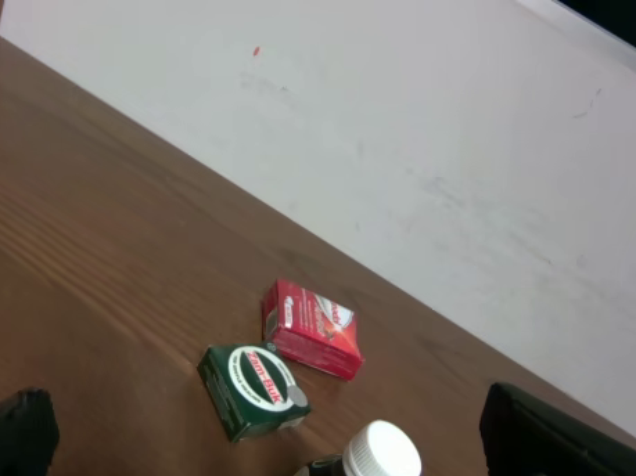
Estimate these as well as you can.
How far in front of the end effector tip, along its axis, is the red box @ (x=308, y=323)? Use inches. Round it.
10 inches
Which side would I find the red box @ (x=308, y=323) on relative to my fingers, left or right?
Right
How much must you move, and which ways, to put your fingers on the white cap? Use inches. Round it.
2 inches right; 4 inches down; 2 inches forward
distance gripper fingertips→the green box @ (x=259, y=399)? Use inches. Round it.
9 inches
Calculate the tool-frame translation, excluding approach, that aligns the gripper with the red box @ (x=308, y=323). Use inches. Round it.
2 inches right; 6 inches down
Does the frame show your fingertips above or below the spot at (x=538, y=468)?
Above
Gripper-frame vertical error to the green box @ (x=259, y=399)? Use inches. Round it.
6 inches down
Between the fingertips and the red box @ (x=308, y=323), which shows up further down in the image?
The fingertips
